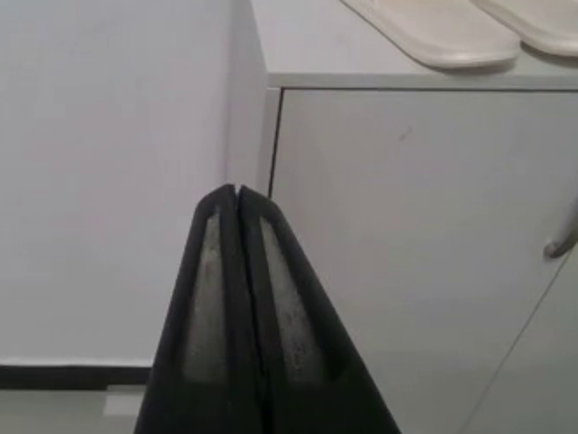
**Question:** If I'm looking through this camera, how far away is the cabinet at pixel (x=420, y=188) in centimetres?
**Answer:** 39.5 centimetres.

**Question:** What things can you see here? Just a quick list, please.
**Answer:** Gripper fingers, white cabinet, metal handle, pale sole-shaped objects, wall, dark baseboard, floor

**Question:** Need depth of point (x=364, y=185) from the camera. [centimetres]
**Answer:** 38.4 centimetres.

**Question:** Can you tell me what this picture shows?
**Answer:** A dark two-fingered gripper points toward a plain white cabinet beside a pale wall, with a pair of off-white, sole-shaped objects resting on top of the cabinet.

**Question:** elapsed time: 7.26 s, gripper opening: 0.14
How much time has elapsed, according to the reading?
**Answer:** The elapsed time is 7.26 s.

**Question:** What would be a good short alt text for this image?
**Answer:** A black gripper in front of a white cabinet with pale footwear-like items on top.

